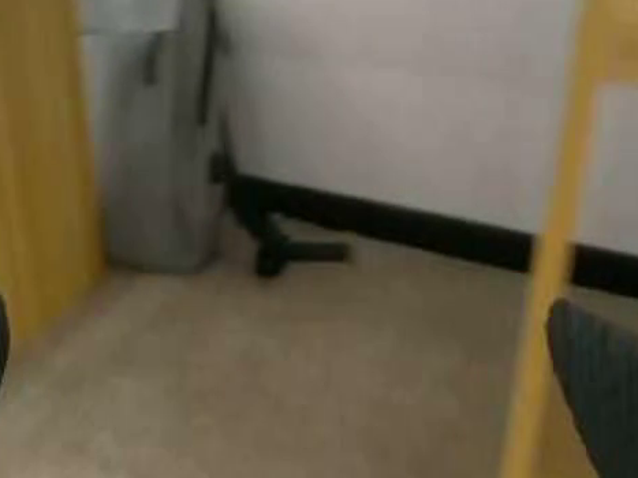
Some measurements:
the depth at the spot at pixel 232,219? Answer: about 1196 millimetres
Say the depth of the spot at pixel 279,174. Answer: about 1203 millimetres
Distance of the spot at pixel 414,89 from the lens? Answer: about 1076 millimetres
How far does the spot at pixel 431,313 sit from the spot at pixel 88,47? Answer: about 617 millimetres
please estimate depth for the spot at pixel 88,47 Answer: about 1046 millimetres
Distance of the spot at pixel 339,120 from the lens? Answer: about 1135 millimetres
